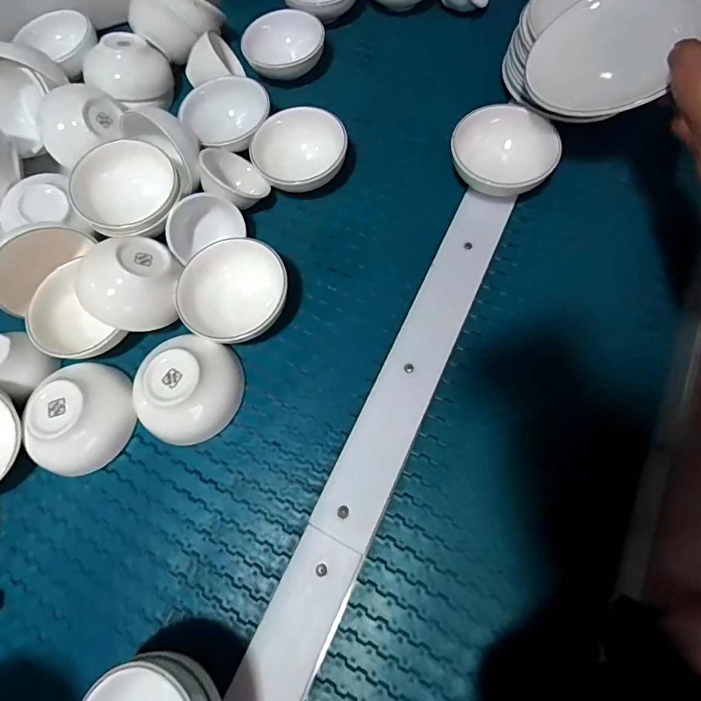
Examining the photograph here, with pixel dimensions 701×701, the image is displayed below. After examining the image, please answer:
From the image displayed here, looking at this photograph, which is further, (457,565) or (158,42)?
(158,42)

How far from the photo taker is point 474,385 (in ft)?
1.520

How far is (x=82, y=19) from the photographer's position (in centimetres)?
56.8

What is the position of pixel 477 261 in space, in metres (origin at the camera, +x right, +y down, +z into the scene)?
(0.142, -0.102, 0.504)

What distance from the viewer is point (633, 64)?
440mm

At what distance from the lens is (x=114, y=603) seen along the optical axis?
434 mm

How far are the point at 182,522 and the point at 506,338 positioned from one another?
1.202ft

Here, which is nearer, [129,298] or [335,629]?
[335,629]

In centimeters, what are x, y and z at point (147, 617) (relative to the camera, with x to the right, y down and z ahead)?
(-18.0, 23.2, 42.6)

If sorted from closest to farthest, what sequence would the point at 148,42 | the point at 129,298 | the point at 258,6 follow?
the point at 129,298, the point at 148,42, the point at 258,6

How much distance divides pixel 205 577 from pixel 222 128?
51.8 centimetres

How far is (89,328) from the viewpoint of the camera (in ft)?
1.623

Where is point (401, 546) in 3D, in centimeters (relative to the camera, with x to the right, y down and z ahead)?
(4.5, 17.1, 42.8)

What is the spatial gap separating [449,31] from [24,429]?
74.8cm

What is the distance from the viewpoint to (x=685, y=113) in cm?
36.5

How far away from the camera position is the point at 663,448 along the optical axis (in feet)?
1.359

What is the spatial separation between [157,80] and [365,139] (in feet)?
1.006

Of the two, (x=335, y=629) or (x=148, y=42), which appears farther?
(x=148, y=42)

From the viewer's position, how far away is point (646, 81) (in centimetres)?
43.9

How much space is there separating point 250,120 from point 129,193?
186 mm

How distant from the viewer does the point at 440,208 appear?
530mm

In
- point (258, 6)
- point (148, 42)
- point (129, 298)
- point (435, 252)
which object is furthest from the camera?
point (258, 6)

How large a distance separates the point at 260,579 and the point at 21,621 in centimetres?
21.8
